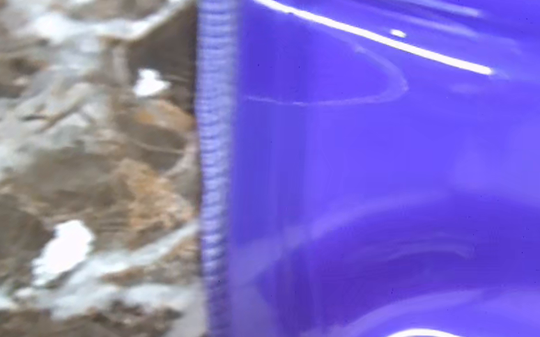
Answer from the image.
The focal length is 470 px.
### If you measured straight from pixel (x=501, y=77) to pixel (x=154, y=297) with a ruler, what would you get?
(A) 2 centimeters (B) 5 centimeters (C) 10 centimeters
C

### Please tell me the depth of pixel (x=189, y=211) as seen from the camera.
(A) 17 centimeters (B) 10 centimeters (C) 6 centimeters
B

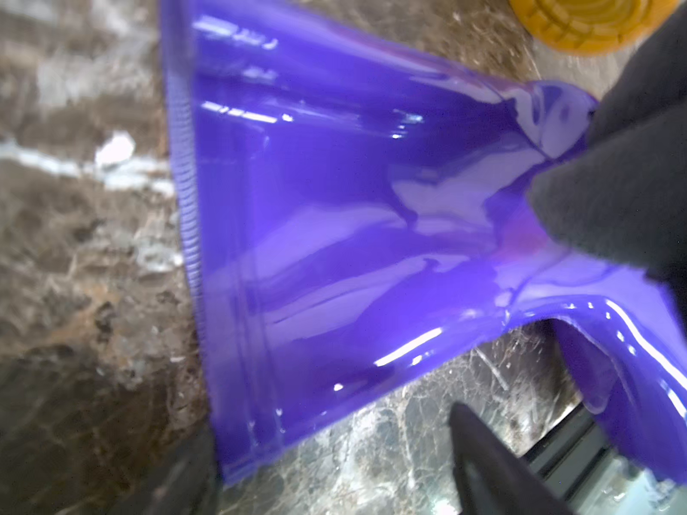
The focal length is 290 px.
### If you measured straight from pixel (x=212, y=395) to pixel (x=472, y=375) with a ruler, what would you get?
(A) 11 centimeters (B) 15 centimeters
B

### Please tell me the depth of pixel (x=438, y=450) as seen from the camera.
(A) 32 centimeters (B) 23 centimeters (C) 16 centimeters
C

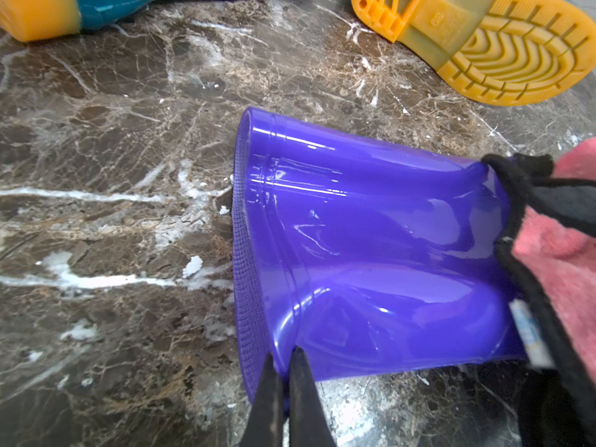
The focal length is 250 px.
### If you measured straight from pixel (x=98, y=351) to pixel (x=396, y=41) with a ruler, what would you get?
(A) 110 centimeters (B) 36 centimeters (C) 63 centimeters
B

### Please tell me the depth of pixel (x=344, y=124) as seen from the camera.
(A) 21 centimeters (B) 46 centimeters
A

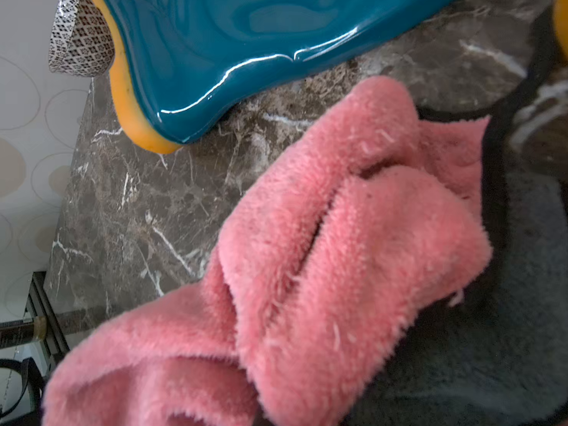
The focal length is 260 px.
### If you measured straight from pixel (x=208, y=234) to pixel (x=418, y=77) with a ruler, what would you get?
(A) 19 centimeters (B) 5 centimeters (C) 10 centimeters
A

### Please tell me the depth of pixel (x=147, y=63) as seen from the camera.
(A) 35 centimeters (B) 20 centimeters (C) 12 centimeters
B

